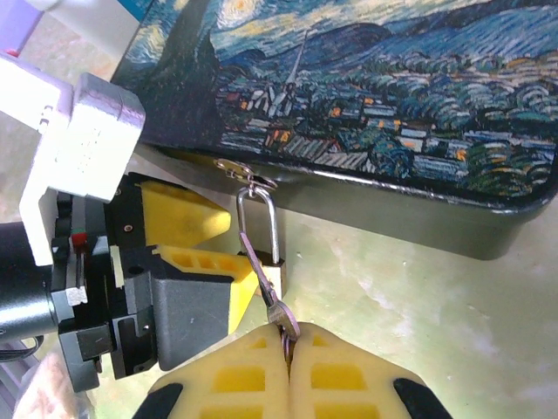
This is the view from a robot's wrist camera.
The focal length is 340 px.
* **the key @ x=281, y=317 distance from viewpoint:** 0.091 meters
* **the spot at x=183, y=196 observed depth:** 0.220 meters
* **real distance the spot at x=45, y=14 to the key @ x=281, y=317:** 0.691 meters
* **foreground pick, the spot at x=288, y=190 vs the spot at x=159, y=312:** the spot at x=159, y=312
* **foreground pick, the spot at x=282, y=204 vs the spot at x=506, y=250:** the spot at x=506, y=250
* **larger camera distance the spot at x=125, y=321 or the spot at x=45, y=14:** the spot at x=45, y=14
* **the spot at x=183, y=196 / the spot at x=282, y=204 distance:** 0.064 meters
